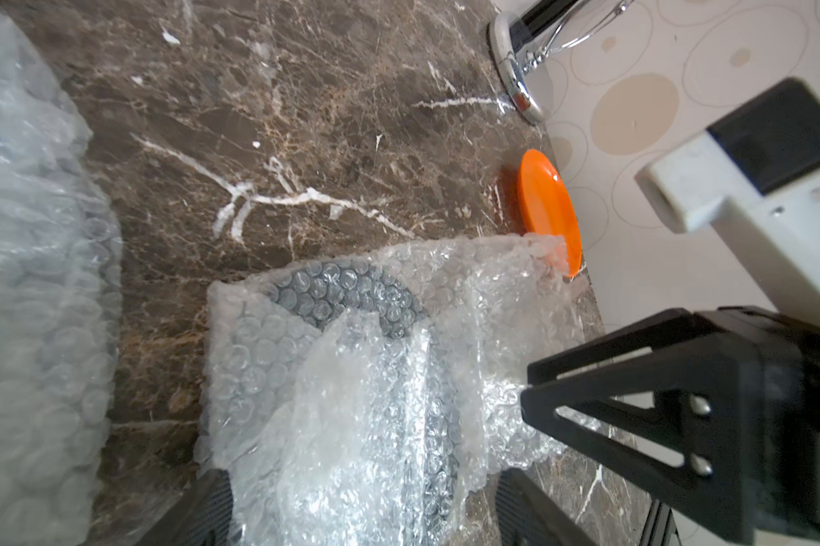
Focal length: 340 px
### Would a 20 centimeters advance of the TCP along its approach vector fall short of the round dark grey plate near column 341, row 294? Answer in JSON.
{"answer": false}

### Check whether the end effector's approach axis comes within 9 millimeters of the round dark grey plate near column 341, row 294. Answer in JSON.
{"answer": false}

